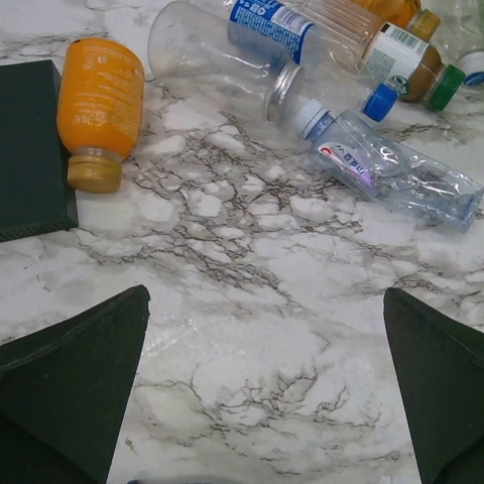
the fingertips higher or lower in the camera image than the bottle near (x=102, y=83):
lower
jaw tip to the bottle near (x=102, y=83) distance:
258 millimeters
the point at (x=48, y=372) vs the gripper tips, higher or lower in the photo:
lower
